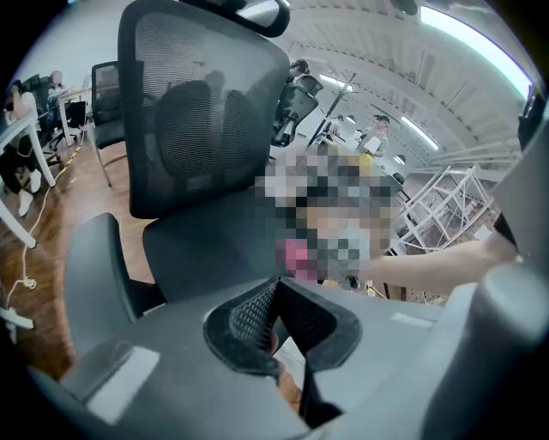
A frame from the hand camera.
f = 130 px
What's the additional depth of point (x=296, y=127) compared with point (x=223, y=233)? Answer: 100.1 centimeters
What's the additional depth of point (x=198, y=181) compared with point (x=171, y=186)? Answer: 5.7 centimeters
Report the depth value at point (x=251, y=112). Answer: 31.0 centimeters
